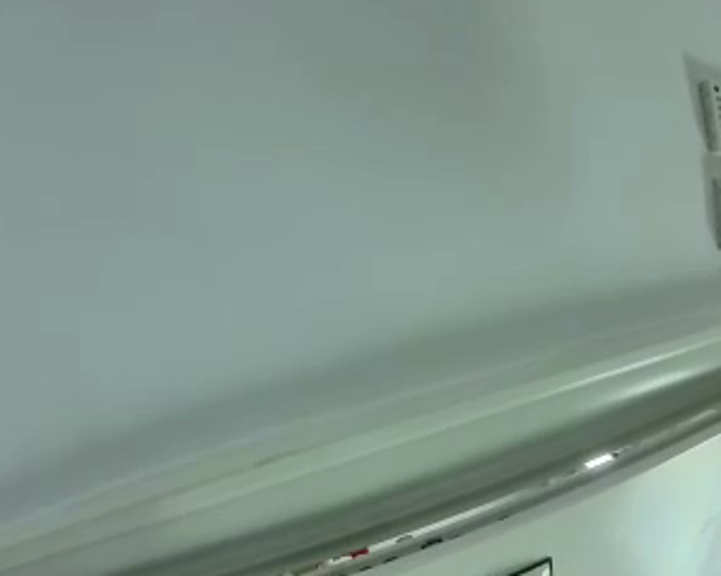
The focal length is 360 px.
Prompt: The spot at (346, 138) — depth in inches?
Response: Its depth is about 11.1 inches.

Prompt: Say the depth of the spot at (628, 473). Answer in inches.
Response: Approximately 10.1 inches.

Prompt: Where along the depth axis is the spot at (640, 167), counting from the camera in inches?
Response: Around 12.0 inches.

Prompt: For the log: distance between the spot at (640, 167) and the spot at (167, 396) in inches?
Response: Straight line: 18.2 inches.

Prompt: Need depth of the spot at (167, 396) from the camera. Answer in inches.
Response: The spot at (167, 396) sits about 10.6 inches away.

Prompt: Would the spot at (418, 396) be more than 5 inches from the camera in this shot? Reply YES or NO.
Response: YES

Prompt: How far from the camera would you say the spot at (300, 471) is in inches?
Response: About 10.3 inches from the camera.

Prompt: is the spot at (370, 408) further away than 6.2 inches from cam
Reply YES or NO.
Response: YES

